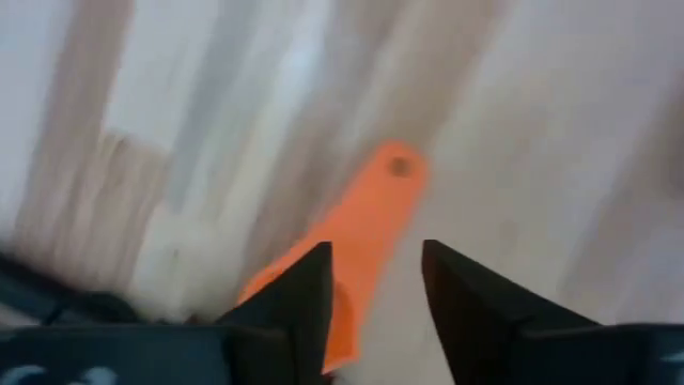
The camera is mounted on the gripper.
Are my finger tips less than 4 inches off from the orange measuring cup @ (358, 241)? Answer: yep
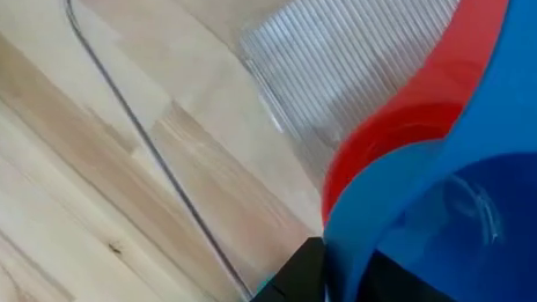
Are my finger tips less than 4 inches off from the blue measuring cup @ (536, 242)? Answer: yep
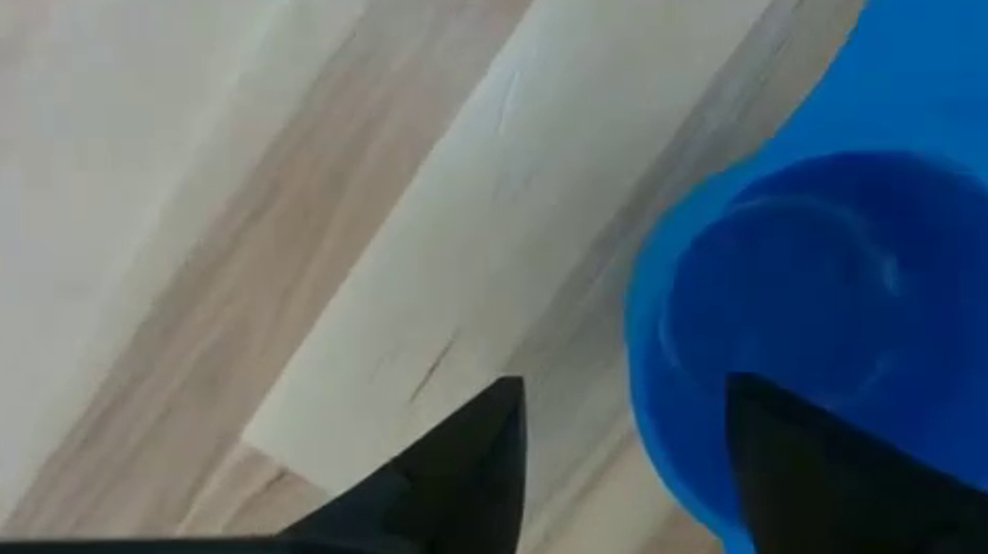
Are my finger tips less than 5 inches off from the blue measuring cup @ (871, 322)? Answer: yep
